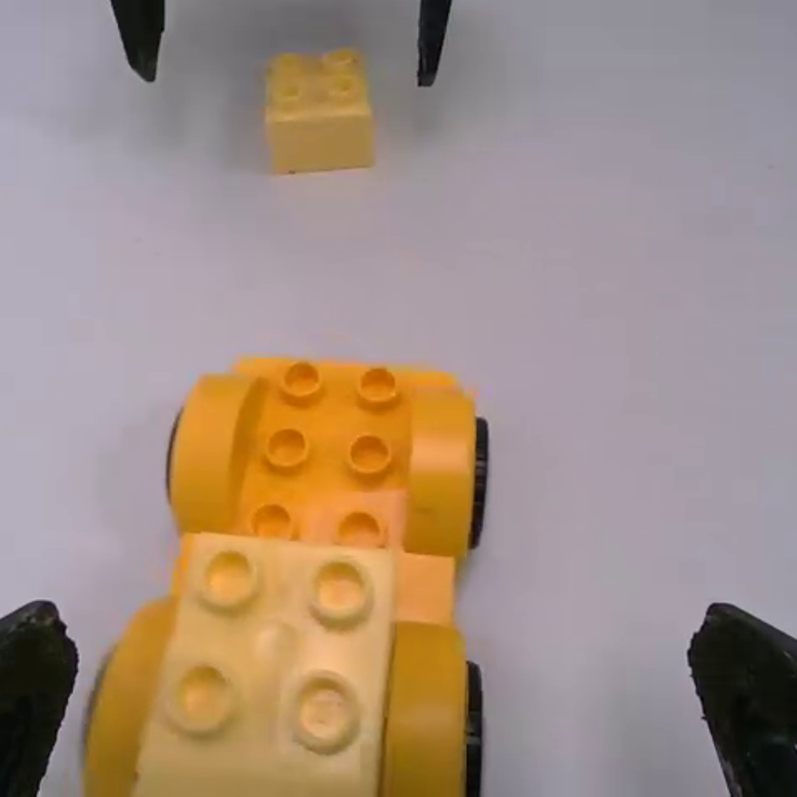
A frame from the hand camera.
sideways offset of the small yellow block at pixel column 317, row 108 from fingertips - 0.7 in to the left
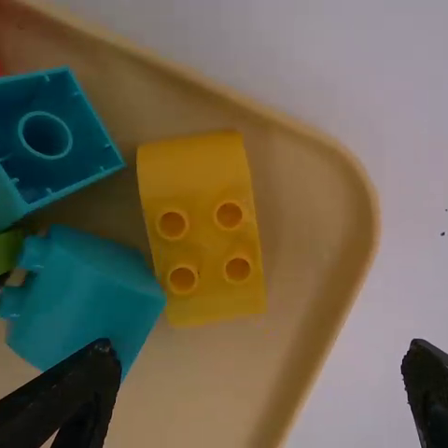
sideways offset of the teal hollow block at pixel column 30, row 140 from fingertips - 2.5 in to the left
